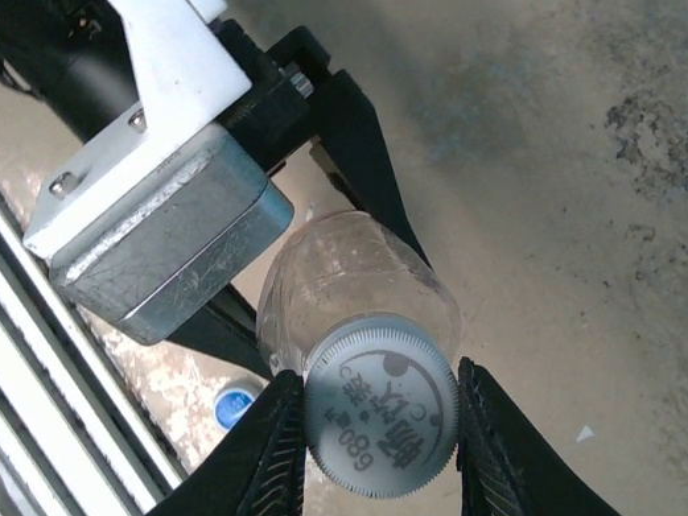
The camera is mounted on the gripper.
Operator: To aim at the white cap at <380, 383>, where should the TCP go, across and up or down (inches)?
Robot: left by 0.0 inches; up by 0.3 inches
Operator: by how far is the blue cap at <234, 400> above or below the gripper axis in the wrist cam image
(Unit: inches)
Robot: down by 7.1 inches
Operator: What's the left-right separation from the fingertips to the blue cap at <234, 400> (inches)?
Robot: left by 3.6 inches
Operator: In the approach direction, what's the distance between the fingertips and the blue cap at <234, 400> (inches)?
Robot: about 6.5 inches
